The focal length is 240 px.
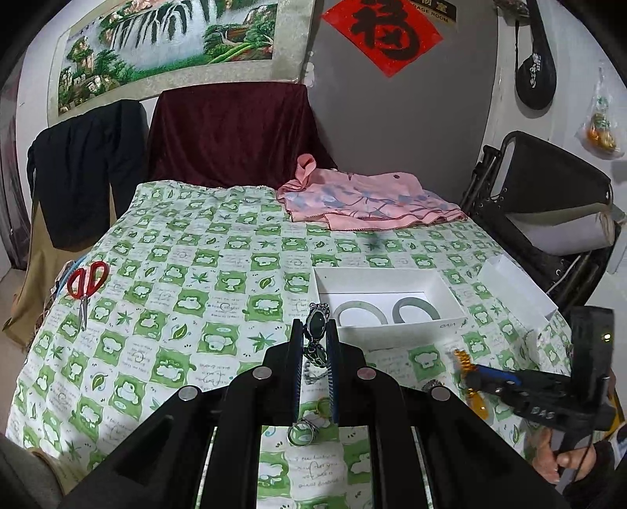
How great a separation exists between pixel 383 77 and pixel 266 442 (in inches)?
37.89

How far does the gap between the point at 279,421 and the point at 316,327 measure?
7.1 cm

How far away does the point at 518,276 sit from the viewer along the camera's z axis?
1.219 ft

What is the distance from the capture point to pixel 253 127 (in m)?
0.519

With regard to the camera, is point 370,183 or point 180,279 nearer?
point 180,279

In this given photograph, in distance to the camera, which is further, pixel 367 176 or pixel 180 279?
pixel 367 176

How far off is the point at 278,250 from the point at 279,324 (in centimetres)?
15.1

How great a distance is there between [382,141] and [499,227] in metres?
0.515

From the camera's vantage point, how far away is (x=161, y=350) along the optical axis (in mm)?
214

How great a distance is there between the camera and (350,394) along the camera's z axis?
6.6 centimetres

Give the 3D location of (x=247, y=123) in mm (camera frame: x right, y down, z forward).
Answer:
(-168, -360, 511)

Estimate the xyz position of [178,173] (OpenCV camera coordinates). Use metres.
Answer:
(-0.376, -0.257, 0.550)

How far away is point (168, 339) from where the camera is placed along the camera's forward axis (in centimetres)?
22.7

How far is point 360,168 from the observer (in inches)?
32.58

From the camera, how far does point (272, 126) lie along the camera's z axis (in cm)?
52.2

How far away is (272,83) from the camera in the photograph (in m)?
0.463

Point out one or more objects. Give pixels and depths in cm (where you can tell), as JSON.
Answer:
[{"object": "amber beads", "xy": [462, 358]}, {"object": "gold ring", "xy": [323, 407]}, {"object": "silver ring", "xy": [300, 433]}, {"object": "open white box", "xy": [440, 285], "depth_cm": 31.0}, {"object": "black chair", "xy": [548, 196]}, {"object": "white box lid", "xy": [517, 290]}]

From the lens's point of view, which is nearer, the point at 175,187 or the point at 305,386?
the point at 305,386
